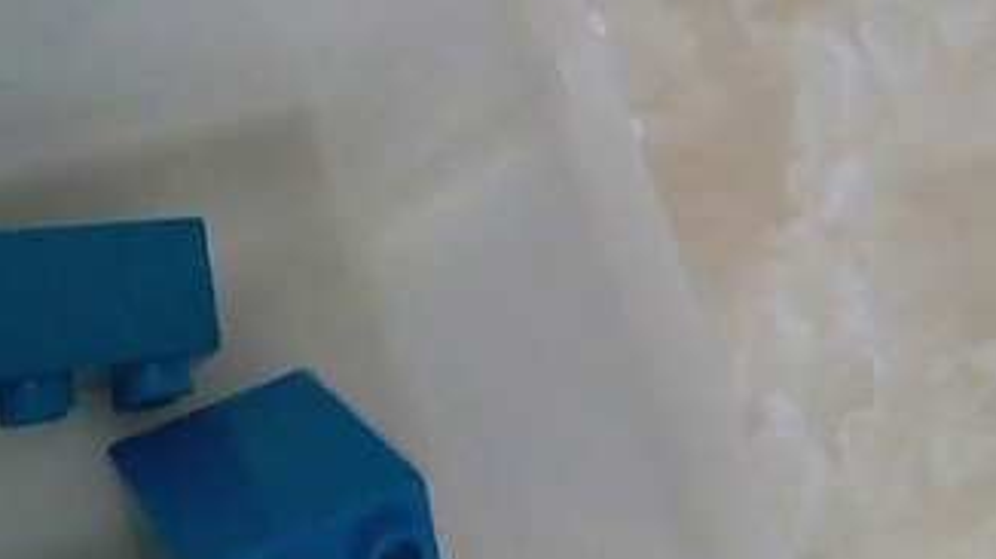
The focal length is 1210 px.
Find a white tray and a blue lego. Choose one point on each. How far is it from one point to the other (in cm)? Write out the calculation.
White tray: pixel (319, 44), depth ≈ 16.4 cm
Blue lego: pixel (25, 313), depth ≈ 15.5 cm
Difference across the image ≈ 5.1 cm
Depth difference = 16.4 - 15.5 = 0.9 cm
Total distance = √(difference across the image² + depth difference²) = √(5.1² + 0.9²) = 5.2 cm
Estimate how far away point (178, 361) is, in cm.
16.8
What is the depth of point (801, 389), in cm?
24.9
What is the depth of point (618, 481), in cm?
15.0
